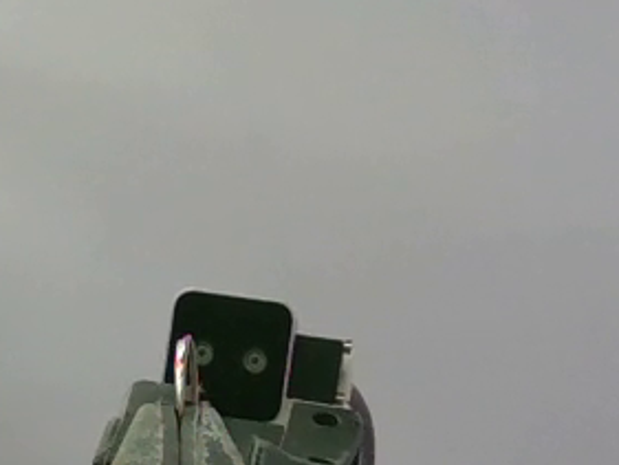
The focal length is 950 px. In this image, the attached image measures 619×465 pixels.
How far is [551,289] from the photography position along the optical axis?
712 millimetres

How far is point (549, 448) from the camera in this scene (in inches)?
27.08

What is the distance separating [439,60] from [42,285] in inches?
13.27

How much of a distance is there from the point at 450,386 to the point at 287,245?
154mm

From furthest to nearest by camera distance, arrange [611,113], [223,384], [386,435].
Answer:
[611,113], [386,435], [223,384]

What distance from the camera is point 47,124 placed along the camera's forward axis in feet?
2.261

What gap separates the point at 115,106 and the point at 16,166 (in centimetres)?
8.5

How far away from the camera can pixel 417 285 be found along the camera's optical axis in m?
0.700

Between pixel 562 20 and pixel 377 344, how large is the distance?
0.934 ft

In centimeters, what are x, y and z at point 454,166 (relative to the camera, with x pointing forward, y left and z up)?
(72.2, -10.4, 4.7)

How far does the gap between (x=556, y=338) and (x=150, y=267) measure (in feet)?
0.971

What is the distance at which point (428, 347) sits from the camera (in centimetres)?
69.1

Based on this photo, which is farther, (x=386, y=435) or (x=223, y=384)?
(x=386, y=435)

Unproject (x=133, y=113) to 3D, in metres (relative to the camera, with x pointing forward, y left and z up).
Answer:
(0.699, 0.131, 0.087)

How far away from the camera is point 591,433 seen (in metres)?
0.694

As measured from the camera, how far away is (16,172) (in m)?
0.679

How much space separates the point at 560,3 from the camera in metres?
0.759

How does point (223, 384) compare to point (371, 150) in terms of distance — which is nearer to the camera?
point (223, 384)

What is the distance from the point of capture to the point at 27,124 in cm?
68.8

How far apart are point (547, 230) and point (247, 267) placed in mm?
221

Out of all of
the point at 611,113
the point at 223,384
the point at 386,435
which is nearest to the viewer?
the point at 223,384

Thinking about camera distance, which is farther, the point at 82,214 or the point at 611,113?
the point at 611,113

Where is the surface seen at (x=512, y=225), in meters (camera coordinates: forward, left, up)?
(0.718, -0.145, 0.003)
